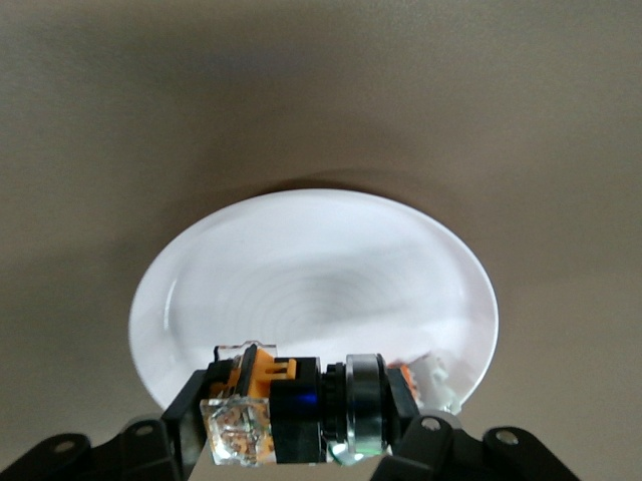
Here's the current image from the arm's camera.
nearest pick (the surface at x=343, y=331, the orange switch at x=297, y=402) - The orange switch at x=297, y=402.
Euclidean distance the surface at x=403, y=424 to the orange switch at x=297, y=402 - 35 mm.
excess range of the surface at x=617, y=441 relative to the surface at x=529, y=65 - 130 mm.
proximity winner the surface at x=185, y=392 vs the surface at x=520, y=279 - The surface at x=185, y=392.
